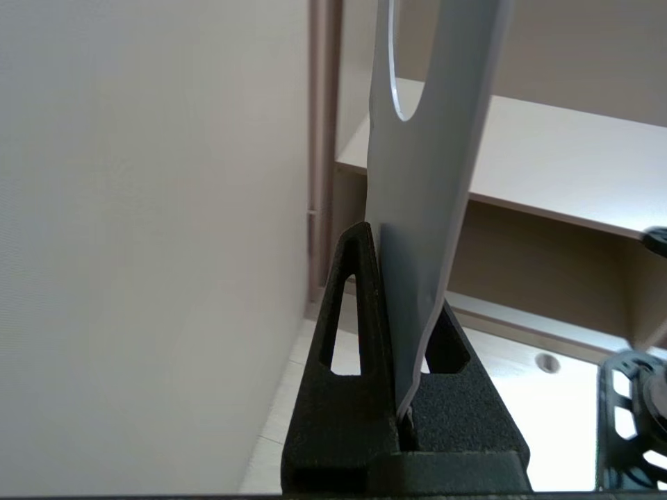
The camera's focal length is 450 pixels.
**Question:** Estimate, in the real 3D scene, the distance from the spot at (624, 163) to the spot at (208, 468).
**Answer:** About 103.8 centimetres apart.

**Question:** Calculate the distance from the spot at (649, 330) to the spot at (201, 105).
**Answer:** It comes to 111.8 centimetres.

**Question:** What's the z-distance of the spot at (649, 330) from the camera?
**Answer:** The camera is 106.3 centimetres from the spot at (649, 330).

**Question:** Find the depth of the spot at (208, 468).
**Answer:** The depth is 67.6 centimetres.

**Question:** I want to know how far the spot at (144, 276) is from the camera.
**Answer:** It's 40.2 centimetres away.

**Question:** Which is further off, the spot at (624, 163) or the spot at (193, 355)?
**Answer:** My answer is the spot at (624, 163).

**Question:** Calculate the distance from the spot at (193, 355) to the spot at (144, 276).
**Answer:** 17.3 centimetres or so.

